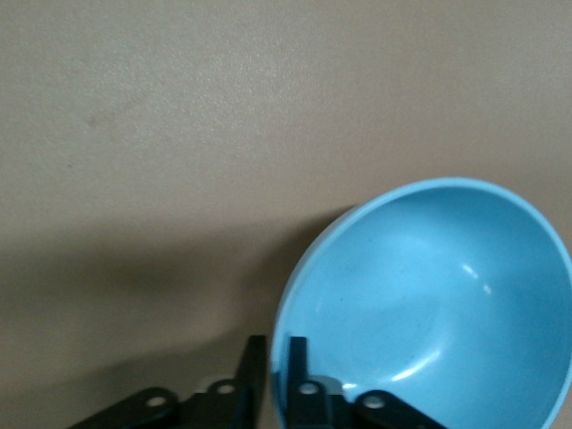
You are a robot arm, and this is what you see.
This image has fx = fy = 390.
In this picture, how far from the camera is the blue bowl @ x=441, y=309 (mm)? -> around 198 mm
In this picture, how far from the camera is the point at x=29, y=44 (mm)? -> around 149 mm
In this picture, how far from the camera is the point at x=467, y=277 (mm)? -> around 194 mm
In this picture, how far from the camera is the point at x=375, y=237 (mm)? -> around 182 mm
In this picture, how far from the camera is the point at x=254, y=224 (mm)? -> around 177 mm
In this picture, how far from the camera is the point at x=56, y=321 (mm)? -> around 161 mm
